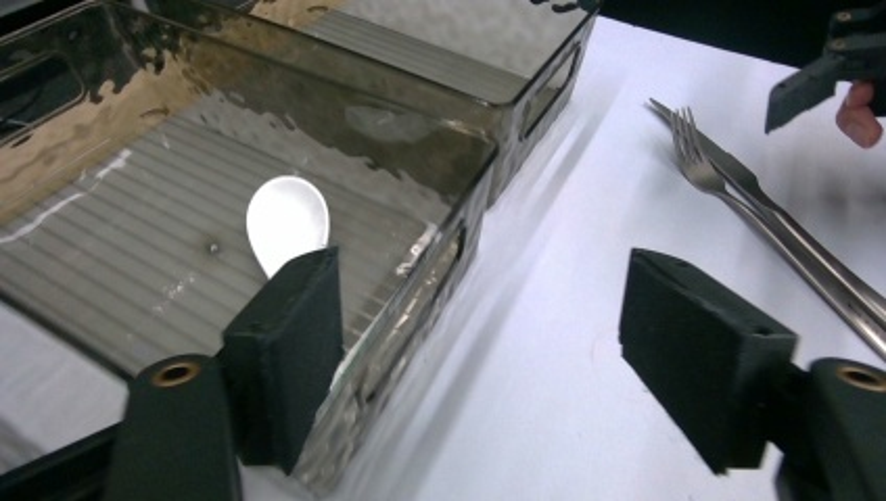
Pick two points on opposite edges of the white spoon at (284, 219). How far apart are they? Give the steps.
Real size ≈ 4.6 cm
Edge pixels: (249, 240), (323, 198)
Size in pixels = √((323 - 249)² + (240 - 198)²) = 85 px
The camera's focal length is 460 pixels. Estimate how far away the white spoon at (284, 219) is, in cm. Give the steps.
Depth = focal length · real size / size in pixels = 460 · 4.6 / 85 = 24.9 cm
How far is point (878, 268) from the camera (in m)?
0.265
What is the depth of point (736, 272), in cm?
25.8
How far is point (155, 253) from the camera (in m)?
0.246
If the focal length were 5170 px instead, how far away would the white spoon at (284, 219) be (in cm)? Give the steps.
Depth = focal length · real size / size in pixels = 5170 · 4.6 / 85 = 279.8 cm
